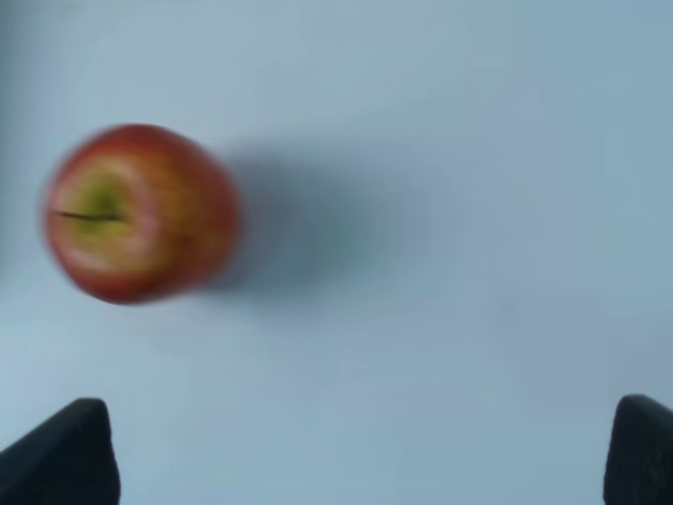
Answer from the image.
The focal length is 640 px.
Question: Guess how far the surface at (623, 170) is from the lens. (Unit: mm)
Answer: 303 mm

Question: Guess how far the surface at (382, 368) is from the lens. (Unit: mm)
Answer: 315 mm

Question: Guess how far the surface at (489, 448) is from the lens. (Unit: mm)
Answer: 306 mm

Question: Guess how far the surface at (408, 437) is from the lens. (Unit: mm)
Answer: 312 mm

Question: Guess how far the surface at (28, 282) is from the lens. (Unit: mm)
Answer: 344 mm

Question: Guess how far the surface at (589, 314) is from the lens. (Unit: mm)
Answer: 302 mm

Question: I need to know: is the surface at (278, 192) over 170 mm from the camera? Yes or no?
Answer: yes

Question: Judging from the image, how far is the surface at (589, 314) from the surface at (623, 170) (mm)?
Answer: 69 mm

